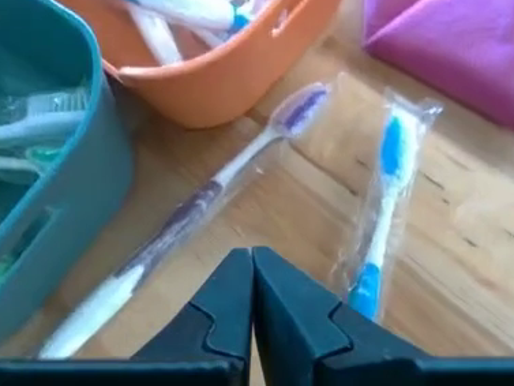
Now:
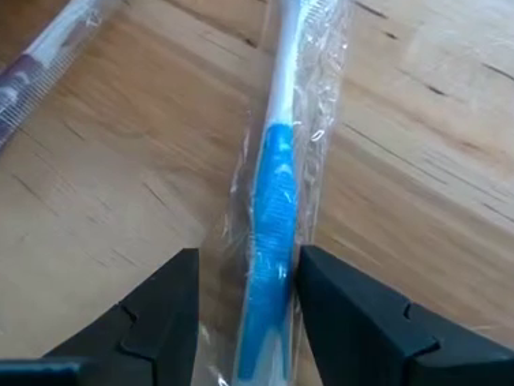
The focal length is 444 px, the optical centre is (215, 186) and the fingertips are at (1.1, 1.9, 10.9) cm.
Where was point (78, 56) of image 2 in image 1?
[245, 186]
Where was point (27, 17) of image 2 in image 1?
[214, 152]
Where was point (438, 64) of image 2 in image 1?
[475, 226]
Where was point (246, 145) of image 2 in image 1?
[339, 256]
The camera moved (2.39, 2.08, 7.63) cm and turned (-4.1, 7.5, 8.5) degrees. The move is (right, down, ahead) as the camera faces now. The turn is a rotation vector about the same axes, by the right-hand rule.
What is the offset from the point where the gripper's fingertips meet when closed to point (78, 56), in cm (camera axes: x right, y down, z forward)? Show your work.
Same point in image 1: (245, 186)
Lens distortion: small
Corrected for the turn = (245, 186) rotated by (4.1, -7.5, -8.5) degrees = (184, 154)
Shift in x = 184 − 78 = 106 px
Pixels from centre = 184 − 215 = -31 px
Depth = (focal length × move right − pixels from centre × move ahead) ÷ shift = (444 × 2.39 − (-31) × 7.63) ÷ 106 = (1061.16 − (-236.53)) ÷ 106 = 1297.69 ÷ 106 = 12.2 cm
Right of the camera = (x − centre x) × depth ÷ focal length = (78 − 215) × 12.2 ÷ 444 = -3.8 cm
Down from the camera = (y − centre y) × depth ÷ focal length = (56 − 186) × 12.2 ÷ 444 = -3.6 cm
Offset = (right, down, depth) − fingertips = (-3.8, -3.6, 12.2) − (1.1, 1.9, 10.9) = (-4.9, -5.5, 1.3) cm
Would closing now pinch that exact spot? no
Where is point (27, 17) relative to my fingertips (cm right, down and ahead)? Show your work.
Same point in image 1: (214, 152)
Lens distortion: small
Corrected for the turn = (214, 152) rotated by (4.1, -7.5, -8.5) degrees = (148, 124)
Shift in x = 148 − 27 = 121 px
Pixels from centre = 148 − 215 = -67 px
Depth = (focal length × move right − pixels from centre × move ahead) ÷ shift = (444 × 2.39 − (-67) × 7.63) ÷ 121 = (1061.16 − (-511.21)) ÷ 121 = 1572.37 ÷ 121 = 13.0 cm
Right of the camera = (x − centre x) × depth ÷ focal length = (27 − 215) × 13.0 ÷ 444 = -5.5 cm
Down from the camera = (y − centre y) × depth ÷ focal length = (17 − 186) × 13.0 ÷ 444 = -4.9 cm
Offset = (right, down, depth) − fingertips = (-5.5, -4.9, 13.0) − (1.1, 1.9, 10.9) = (-6.6, -6.8, 2.1) cm
Would closing now pinch that exact spot? no
